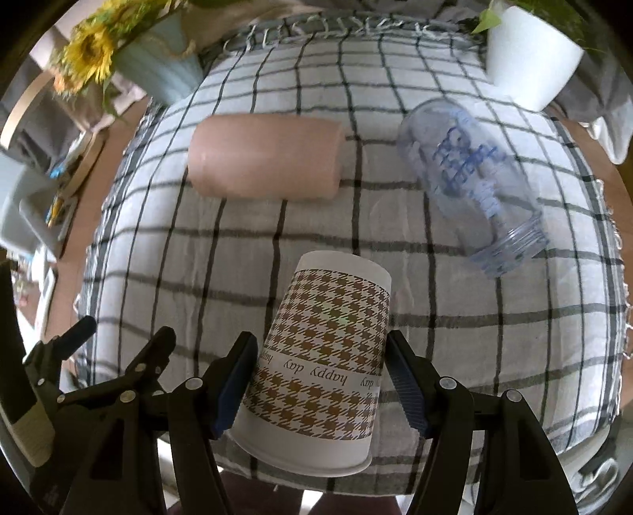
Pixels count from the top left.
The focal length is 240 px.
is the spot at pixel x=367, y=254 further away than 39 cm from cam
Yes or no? no
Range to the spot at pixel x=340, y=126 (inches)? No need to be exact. About 6 in.
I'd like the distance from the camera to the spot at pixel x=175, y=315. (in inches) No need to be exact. I'd say 7 in.
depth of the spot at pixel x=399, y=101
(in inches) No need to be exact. It's about 8 in away.
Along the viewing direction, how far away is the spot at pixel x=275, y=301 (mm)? Approximately 173 mm.
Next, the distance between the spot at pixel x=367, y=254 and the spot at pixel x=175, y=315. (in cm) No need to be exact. ~17 cm
